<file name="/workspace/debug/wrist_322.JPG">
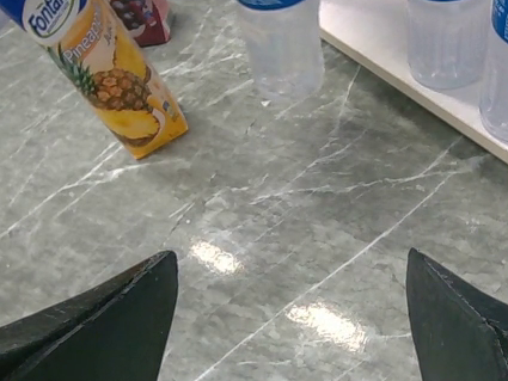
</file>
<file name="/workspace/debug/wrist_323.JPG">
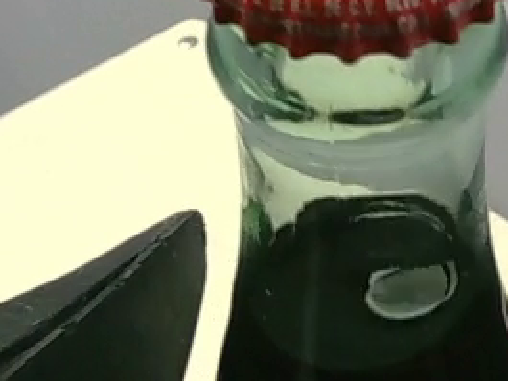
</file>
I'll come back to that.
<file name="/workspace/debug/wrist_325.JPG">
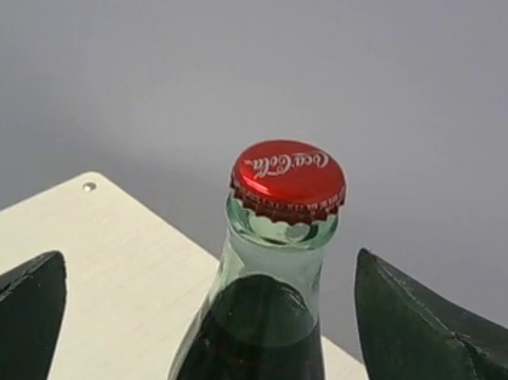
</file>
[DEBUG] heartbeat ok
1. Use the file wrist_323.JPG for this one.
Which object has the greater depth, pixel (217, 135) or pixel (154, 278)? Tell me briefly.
Pixel (217, 135), I'd say.
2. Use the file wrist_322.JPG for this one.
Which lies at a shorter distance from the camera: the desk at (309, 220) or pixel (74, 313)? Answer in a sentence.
Pretty sure it's pixel (74, 313).
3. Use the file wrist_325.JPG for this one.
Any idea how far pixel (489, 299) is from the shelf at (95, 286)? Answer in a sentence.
I get 308 mm.
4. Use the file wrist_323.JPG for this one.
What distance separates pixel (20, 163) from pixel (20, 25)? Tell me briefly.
Approximately 282 mm.
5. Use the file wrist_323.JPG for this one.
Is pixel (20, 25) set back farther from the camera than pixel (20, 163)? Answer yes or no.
Yes
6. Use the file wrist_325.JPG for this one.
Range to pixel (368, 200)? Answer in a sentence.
It's about 455 mm away.
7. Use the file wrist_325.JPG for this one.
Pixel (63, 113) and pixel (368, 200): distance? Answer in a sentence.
I'd say 307 mm.
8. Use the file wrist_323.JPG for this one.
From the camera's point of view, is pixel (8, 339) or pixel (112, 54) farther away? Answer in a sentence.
Pixel (112, 54) is farther.
